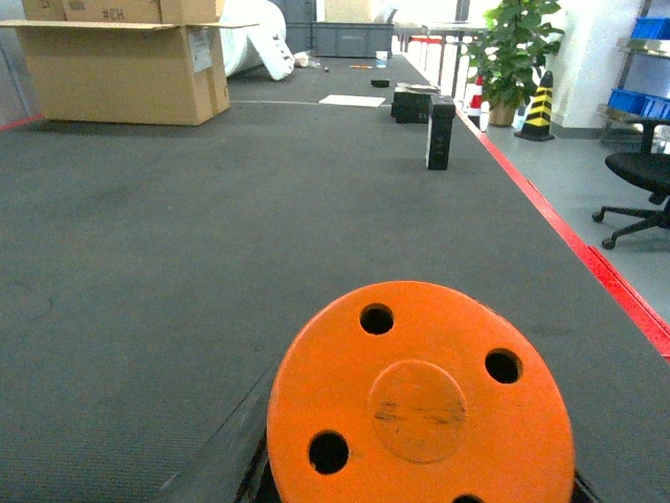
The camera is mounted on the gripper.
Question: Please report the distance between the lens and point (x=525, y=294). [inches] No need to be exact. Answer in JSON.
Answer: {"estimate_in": 20}

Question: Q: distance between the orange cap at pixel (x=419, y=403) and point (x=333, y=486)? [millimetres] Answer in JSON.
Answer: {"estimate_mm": 17}

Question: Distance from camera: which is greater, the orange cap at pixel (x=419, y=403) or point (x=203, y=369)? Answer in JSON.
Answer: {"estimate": "point (x=203, y=369)"}

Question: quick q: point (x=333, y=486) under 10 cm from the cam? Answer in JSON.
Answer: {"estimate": true}

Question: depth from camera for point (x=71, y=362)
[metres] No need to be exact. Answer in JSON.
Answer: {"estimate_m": 0.39}

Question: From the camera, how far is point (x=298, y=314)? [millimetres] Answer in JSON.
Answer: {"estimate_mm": 458}

